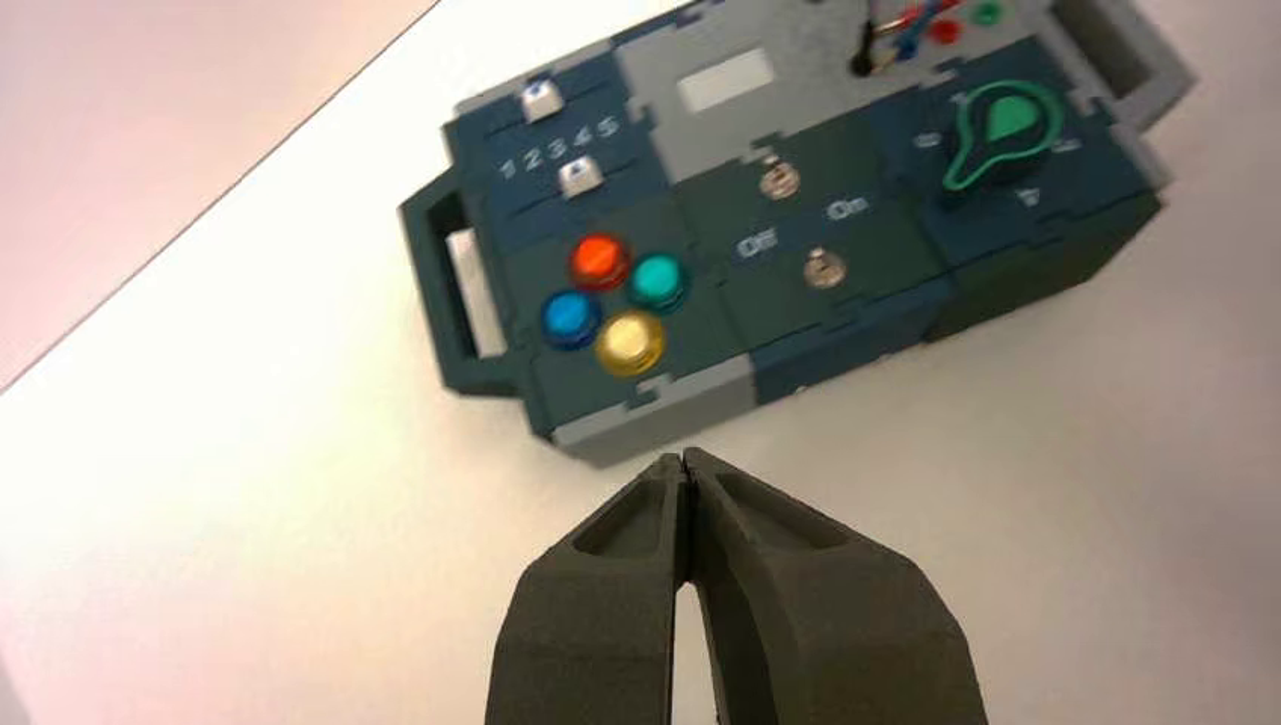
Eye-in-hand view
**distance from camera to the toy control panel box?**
33.2 centimetres

